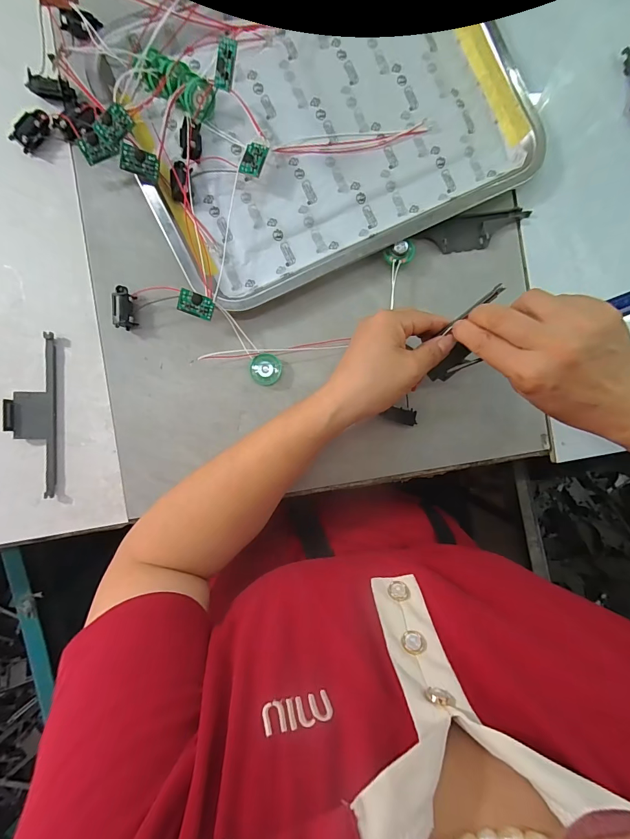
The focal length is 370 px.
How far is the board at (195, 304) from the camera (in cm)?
30.6
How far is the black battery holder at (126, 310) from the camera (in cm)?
32.0
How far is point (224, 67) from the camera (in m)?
0.268
